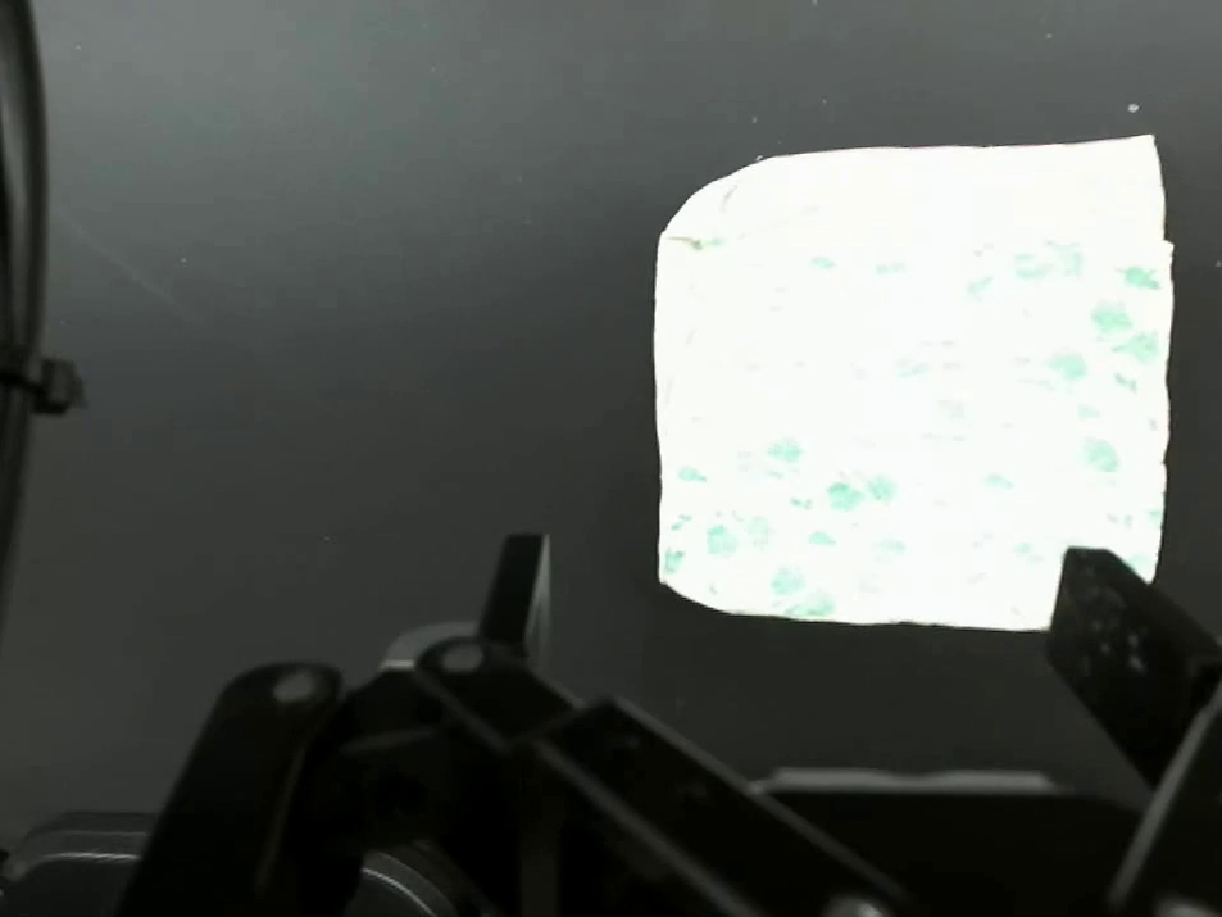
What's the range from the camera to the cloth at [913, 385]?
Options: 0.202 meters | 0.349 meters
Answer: 0.349 meters
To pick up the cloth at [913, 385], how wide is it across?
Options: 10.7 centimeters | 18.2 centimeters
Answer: 18.2 centimeters
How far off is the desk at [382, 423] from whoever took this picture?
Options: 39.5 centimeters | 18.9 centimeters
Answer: 39.5 centimeters
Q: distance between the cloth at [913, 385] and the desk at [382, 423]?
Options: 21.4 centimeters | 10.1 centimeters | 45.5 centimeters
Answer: 21.4 centimeters
